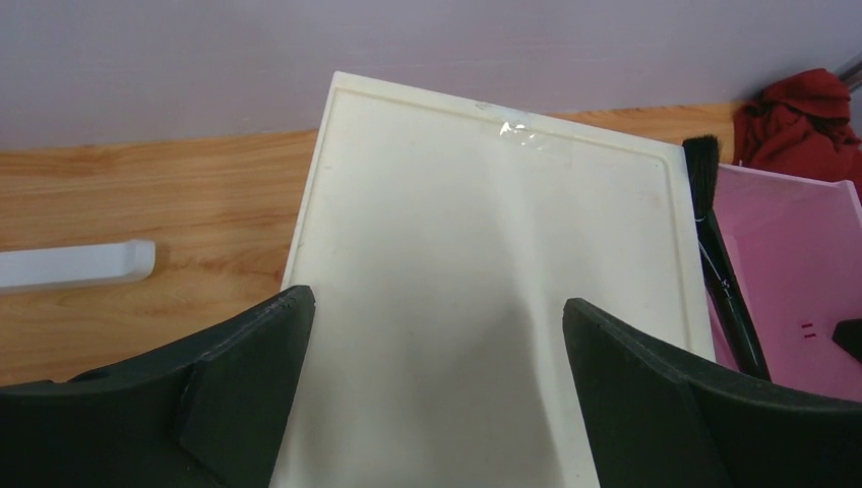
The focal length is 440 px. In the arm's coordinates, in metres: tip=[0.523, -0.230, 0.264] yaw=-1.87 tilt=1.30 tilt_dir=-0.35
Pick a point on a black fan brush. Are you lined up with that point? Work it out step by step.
Black fan brush: pixel (701, 146)
Where the gripper would land if it went straight down: (428, 315)
Error right in the image ≈ 0.128 m
Error up in the image ≈ 0.089 m
Image right, in the arm's axes = (cos(yaw), sin(yaw)) = (cos(-1.87), sin(-1.87)) = (-0.295, -0.956)
Image up, in the arm's axes = (-sin(yaw), cos(yaw)) = (0.956, -0.295)
Move = error right × image right + error up × image up = 0.128 × (-0.295, -0.956) + 0.089 × (0.956, -0.295) = (0.047, -0.149) m
New position = tip + move = (0.523, -0.230) + (0.047, -0.149) = (0.570, -0.379) m
Length of the move = √(0.047² + (-0.149)²) = 0.156 m
Lined up (within 0.02 m)? 0.156 ≥ 0.02, so no
